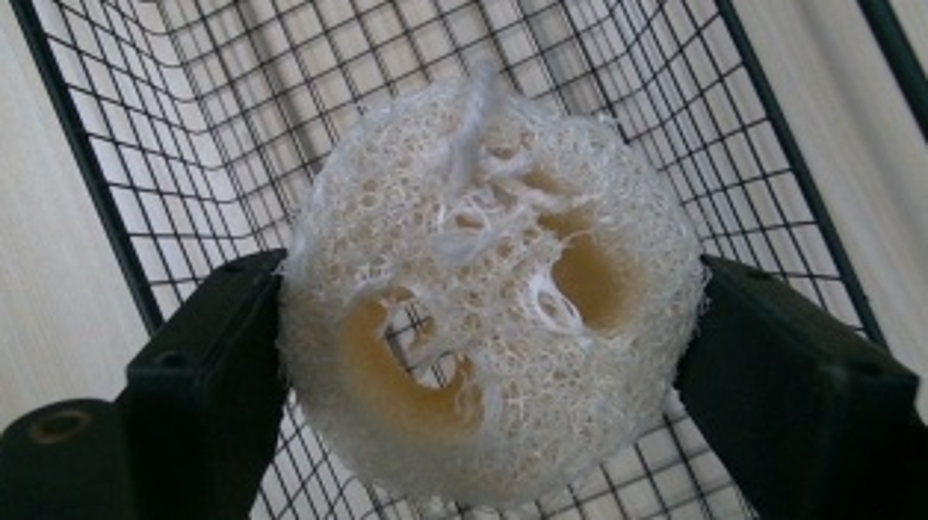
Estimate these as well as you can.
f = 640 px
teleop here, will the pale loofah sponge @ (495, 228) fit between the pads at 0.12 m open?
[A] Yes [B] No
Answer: A
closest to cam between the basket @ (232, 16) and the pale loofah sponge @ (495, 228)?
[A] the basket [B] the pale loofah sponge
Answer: B
